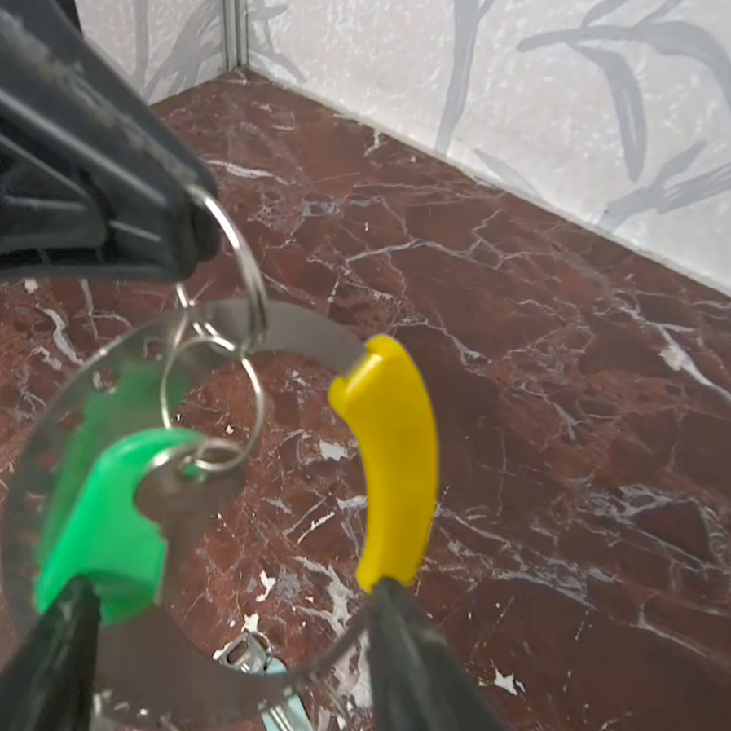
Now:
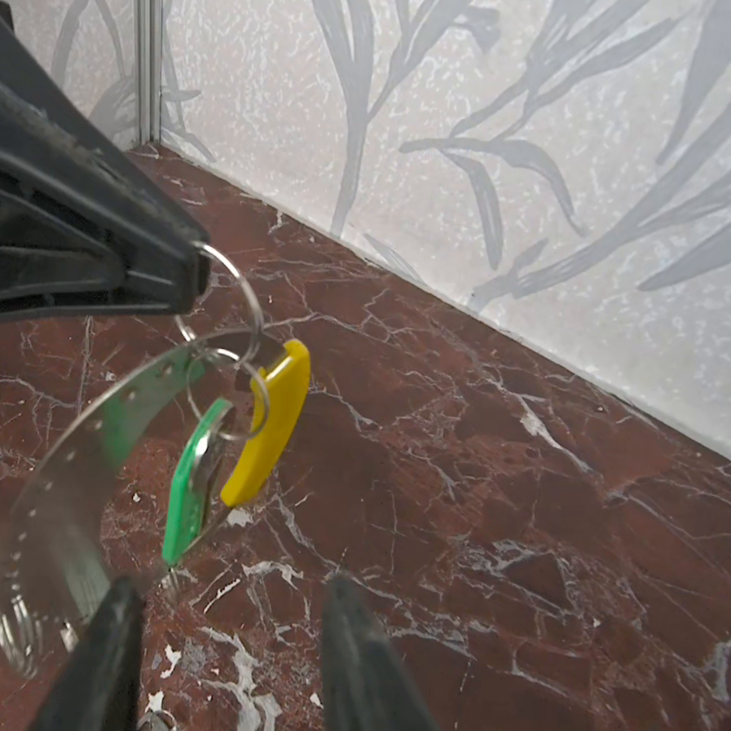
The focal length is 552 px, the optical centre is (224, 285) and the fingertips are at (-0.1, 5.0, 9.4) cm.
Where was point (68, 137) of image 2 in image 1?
[43, 49]
